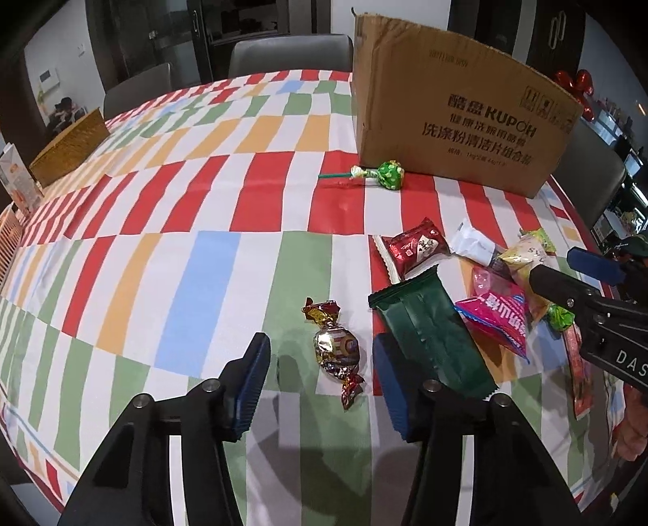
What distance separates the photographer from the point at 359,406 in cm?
11.9

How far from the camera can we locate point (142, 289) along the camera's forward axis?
15.5 cm

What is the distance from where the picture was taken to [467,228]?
164mm

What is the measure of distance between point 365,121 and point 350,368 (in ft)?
0.61

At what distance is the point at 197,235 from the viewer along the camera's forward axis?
0.591 ft

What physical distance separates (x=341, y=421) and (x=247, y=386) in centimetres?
6.3

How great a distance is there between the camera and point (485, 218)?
19.1 cm

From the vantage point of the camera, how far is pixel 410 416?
0.06 meters

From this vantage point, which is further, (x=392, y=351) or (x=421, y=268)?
(x=421, y=268)

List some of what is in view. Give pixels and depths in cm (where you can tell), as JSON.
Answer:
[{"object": "dark green packet", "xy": [425, 323], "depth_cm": 13.0}, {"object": "bench", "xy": [291, 55]}, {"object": "gold foil candy", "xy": [338, 350], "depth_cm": 12.0}, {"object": "green lollipop", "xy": [386, 173], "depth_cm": 19.2}]

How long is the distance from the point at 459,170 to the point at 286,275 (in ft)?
0.65

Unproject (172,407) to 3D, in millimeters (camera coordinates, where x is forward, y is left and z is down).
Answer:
(65, 51, 45)

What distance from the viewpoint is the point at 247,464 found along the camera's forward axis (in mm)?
100

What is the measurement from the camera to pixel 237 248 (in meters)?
0.17

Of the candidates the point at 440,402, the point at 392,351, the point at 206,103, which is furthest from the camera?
the point at 206,103

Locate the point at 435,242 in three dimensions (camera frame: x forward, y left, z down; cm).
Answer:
(15.3, -7.6, -2.2)

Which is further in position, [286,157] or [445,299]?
[286,157]

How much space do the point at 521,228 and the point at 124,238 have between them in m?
0.39
